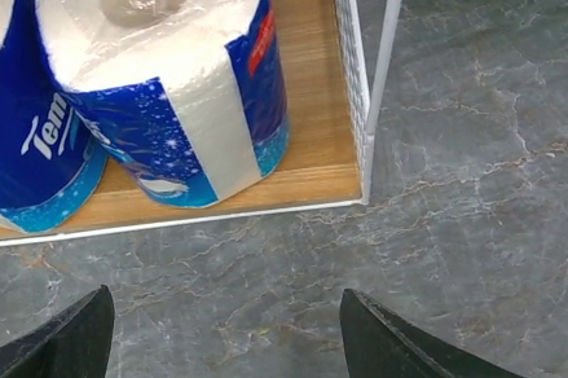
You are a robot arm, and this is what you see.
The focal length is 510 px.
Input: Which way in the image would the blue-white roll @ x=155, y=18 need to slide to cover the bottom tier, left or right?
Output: right
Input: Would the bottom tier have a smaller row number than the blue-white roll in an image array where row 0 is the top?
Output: no
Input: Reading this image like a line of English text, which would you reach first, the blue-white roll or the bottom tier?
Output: the blue-white roll
